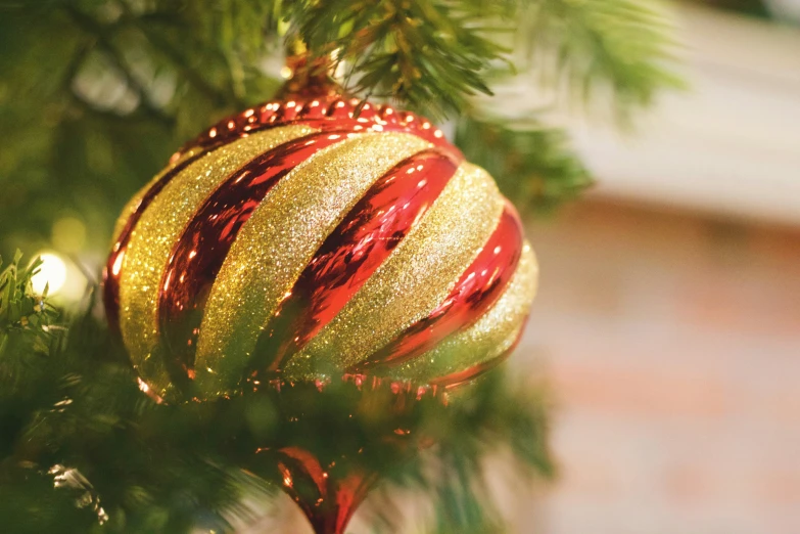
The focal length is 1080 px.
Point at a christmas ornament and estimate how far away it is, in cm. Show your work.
Position in the image: (319, 254)
Endpoints: (107, 266), (527, 245)
Span in pixels = sqrt((527 - 107)**2 + (266 - 245)**2) = 421 px
Physical span ~ 8.8 cm
Distance from the camera = focal length * physical span / span in pixels = 1080 * 8.8 / 421 = 22.6 cm
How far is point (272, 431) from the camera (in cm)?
21.5
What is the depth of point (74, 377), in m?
0.21
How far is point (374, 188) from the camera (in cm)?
22.5
